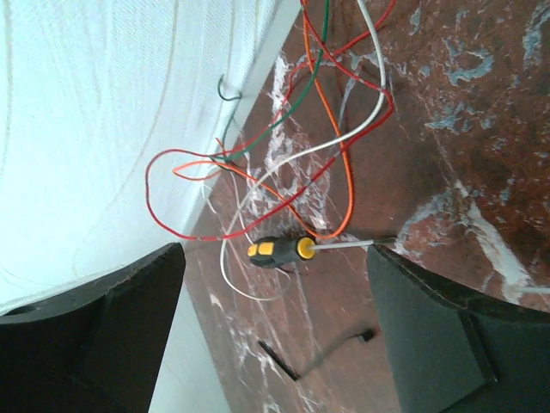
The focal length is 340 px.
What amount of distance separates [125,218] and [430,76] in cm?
44.5

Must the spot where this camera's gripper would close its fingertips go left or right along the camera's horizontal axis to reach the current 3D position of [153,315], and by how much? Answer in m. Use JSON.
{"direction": "left", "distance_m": 0.036}

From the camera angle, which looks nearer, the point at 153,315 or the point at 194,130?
the point at 153,315

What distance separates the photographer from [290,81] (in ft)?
0.69

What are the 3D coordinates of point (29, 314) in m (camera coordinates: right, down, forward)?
(-0.051, 0.022, 0.069)

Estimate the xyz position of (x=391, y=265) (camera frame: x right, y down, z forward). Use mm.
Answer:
(40, 20, 118)

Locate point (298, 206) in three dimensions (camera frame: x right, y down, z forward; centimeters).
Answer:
(1.5, -0.2, 24.5)

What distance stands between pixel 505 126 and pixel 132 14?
192 millimetres

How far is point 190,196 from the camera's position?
0.50 m

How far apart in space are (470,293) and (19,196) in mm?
365

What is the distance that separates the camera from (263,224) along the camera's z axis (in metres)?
0.31

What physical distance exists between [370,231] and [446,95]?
81 mm

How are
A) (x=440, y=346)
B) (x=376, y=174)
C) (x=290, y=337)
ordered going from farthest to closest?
(x=290, y=337) → (x=376, y=174) → (x=440, y=346)

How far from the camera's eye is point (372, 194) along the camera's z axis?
17.7 cm

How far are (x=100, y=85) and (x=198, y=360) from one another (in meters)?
0.71

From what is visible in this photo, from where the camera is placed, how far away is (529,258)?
117 mm

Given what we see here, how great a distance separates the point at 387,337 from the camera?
0.12 m

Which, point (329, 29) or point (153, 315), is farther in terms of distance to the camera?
point (329, 29)

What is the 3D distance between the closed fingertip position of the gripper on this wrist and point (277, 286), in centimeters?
18.0

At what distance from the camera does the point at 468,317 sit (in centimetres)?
7.1

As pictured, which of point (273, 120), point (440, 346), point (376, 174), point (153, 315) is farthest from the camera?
point (273, 120)

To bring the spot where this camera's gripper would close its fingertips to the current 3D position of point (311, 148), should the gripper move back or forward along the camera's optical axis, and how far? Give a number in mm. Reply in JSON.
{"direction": "forward", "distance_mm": 62}

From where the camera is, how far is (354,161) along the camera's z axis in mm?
182

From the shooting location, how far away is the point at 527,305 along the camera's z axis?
123mm

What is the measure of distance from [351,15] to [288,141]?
0.09m

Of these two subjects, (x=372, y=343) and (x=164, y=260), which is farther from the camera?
(x=372, y=343)

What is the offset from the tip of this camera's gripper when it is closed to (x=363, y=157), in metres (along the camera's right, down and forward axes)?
(0.051, -0.044, 0.026)
